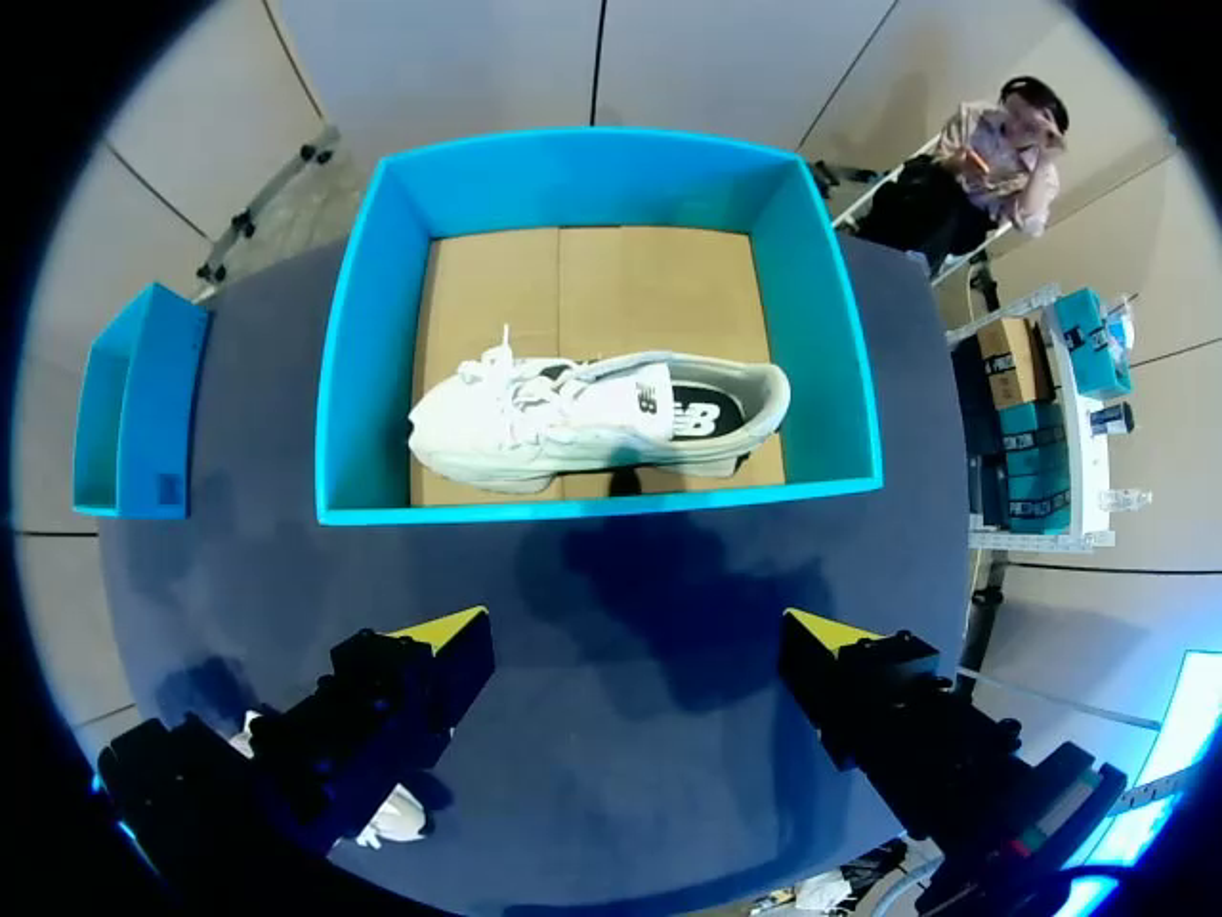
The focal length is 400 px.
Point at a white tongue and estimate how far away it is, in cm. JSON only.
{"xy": [634, 400], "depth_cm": 25.6}
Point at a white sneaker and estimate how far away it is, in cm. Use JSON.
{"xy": [506, 425], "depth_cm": 26.0}
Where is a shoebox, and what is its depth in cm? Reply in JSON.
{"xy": [447, 201], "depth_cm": 29.0}
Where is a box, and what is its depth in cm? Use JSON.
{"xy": [583, 176], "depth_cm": 29.2}
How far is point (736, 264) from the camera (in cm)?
38.7
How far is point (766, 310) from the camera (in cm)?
37.9
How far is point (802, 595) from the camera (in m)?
0.372
